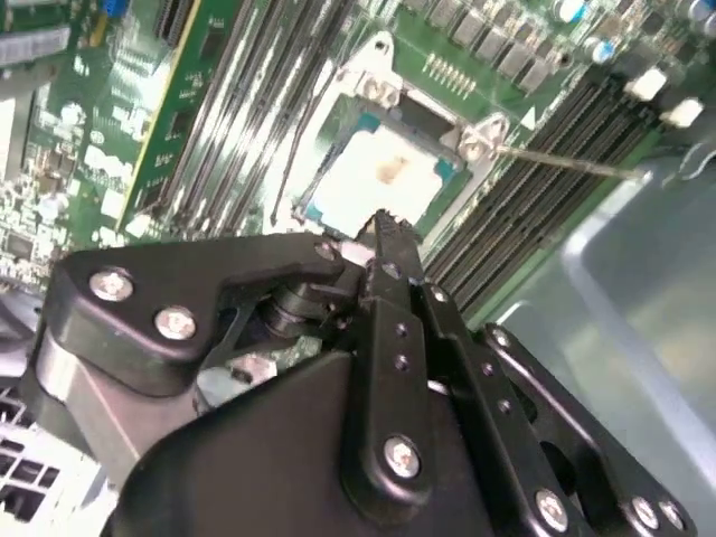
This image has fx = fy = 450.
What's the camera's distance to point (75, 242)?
20.9 centimetres

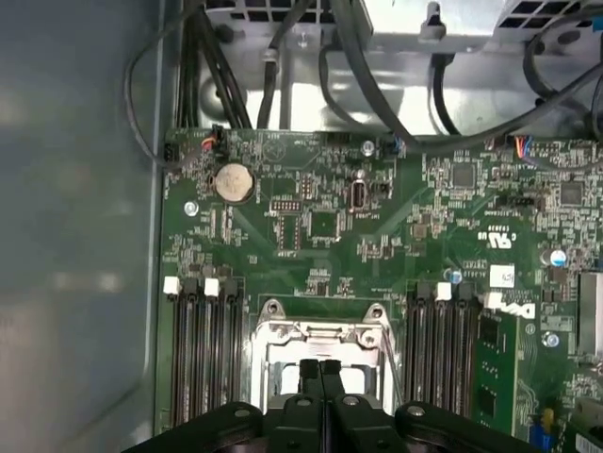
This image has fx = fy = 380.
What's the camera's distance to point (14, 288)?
10.5 centimetres

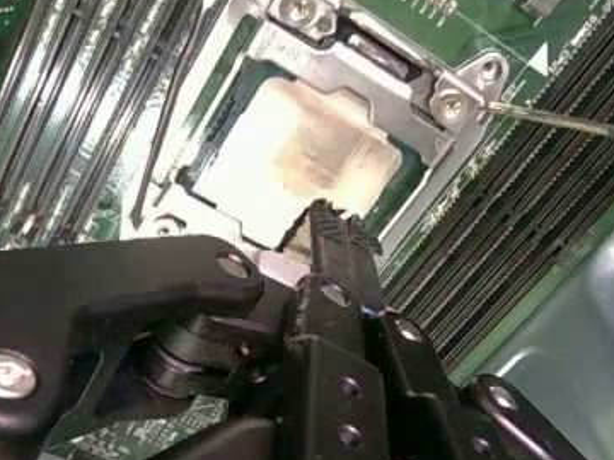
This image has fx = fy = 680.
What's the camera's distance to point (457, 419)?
9.6 centimetres

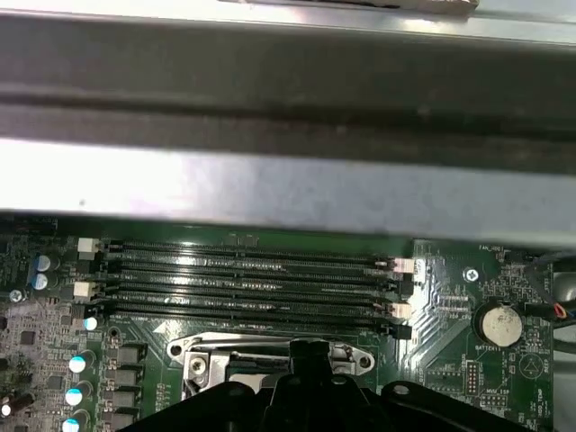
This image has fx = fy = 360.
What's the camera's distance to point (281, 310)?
17.8 centimetres

